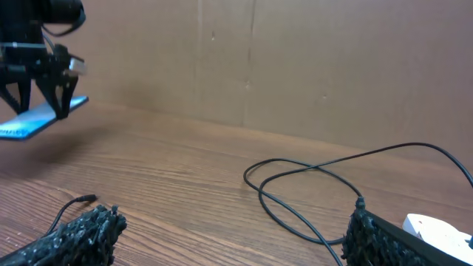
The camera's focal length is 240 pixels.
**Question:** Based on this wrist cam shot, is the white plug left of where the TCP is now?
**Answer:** no

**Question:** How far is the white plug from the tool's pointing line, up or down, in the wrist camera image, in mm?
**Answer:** down: 180 millimeters

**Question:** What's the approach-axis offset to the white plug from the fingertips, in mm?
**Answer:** ~168 millimeters

